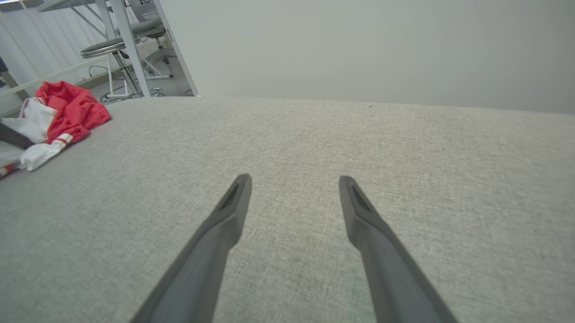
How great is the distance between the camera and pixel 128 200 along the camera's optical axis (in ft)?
0.616

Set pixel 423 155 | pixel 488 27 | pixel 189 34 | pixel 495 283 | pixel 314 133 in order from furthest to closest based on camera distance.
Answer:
pixel 189 34 → pixel 488 27 → pixel 314 133 → pixel 423 155 → pixel 495 283

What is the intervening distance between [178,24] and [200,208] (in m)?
0.691

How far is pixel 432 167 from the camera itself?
16.3 centimetres

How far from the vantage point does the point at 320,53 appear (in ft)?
1.610

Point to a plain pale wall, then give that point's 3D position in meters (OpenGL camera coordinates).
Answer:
(360,44), at (0.147, 0.235, -0.441)

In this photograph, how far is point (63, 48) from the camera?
7.289 feet

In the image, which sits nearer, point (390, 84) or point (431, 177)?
point (431, 177)

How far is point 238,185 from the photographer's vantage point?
0.320 feet

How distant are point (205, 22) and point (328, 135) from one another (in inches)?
22.37

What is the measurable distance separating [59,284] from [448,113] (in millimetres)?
362

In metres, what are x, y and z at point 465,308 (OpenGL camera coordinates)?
(0.079, -0.066, -0.093)

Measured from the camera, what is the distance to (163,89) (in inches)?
74.20

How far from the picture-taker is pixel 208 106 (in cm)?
34.7

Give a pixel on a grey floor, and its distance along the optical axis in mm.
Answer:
(180,83), 1942 mm

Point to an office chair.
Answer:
(106, 44)

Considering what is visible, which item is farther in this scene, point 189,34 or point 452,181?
point 189,34

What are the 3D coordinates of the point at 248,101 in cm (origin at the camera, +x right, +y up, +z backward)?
(-6.0, 9.2, -34.0)

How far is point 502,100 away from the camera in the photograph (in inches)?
15.15

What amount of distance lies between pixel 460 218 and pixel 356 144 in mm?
96
